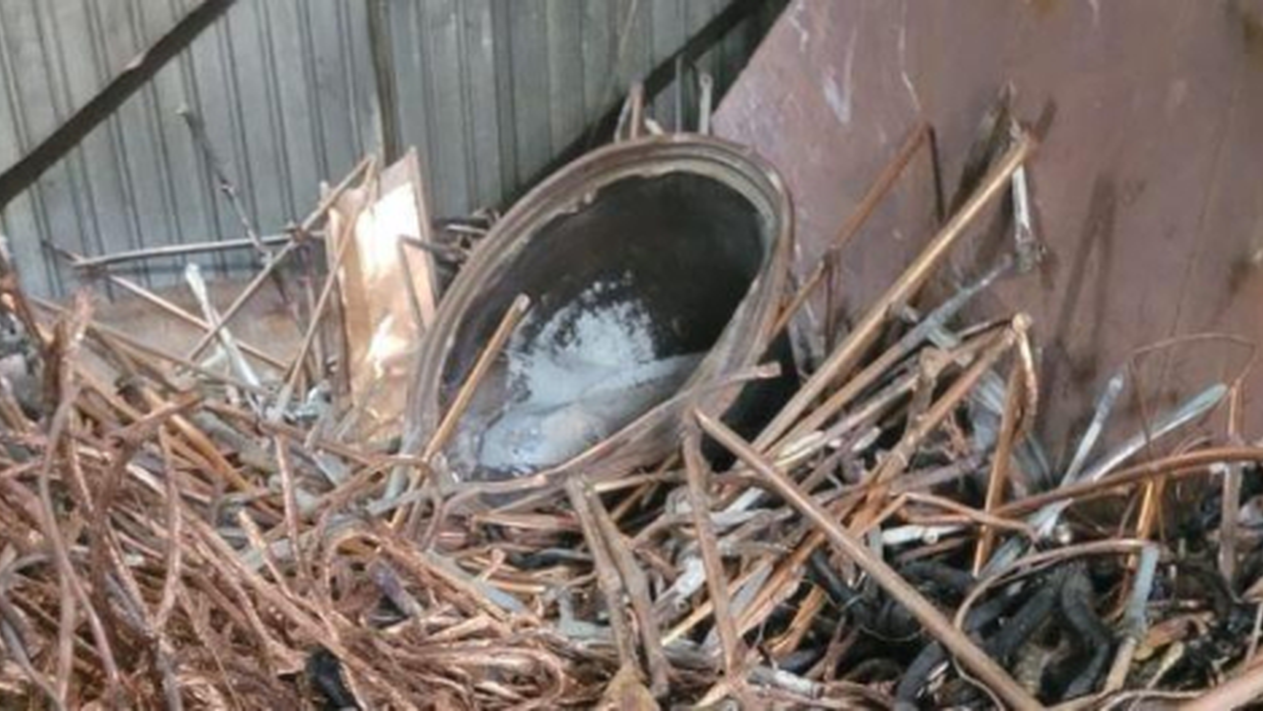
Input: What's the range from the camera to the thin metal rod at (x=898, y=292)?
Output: 2.42 m
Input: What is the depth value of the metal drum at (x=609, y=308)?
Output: 2.76 m
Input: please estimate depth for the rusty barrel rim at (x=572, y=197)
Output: 2.75 m
